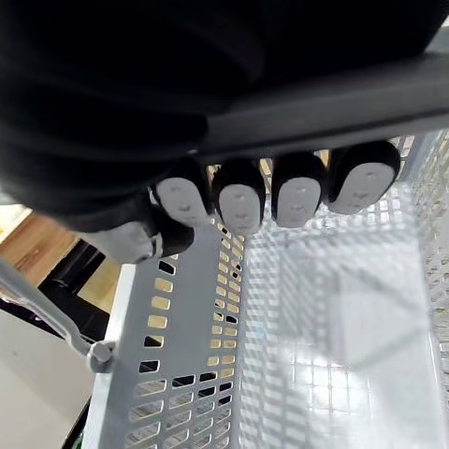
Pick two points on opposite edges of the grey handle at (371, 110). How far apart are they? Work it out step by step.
Physical span ≈ 1.4 cm
Edges: (366, 74), (375, 139)
Span in pixels = √((375 − 366)² + (139 − 74)²) = 66 px
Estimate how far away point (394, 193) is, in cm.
33.7
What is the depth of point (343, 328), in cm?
31.3
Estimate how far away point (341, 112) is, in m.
0.057
